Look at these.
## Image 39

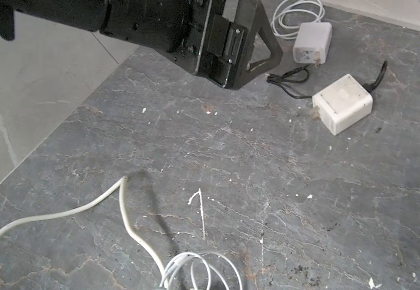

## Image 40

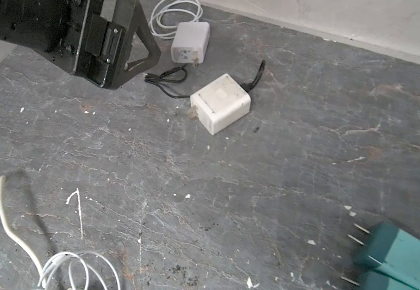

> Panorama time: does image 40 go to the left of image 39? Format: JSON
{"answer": "no"}
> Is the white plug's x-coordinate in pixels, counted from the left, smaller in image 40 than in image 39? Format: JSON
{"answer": "yes"}
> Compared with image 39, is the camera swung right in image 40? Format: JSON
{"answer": "yes"}
